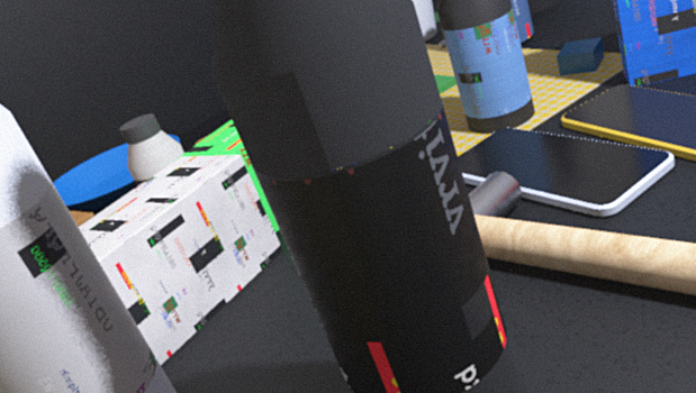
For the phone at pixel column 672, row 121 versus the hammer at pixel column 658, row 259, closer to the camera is the hammer.
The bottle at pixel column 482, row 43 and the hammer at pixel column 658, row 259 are 26.6 centimetres apart.
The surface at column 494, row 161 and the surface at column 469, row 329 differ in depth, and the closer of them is the surface at column 469, row 329.
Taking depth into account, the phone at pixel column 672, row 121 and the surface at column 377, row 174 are 33.6 centimetres apart.
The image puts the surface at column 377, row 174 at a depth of 23.3 centimetres.
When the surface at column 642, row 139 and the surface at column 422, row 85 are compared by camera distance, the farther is the surface at column 642, row 139.
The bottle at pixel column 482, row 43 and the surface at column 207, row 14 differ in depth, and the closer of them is the bottle at pixel column 482, row 43.
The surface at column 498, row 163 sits 51.4 centimetres from the camera.
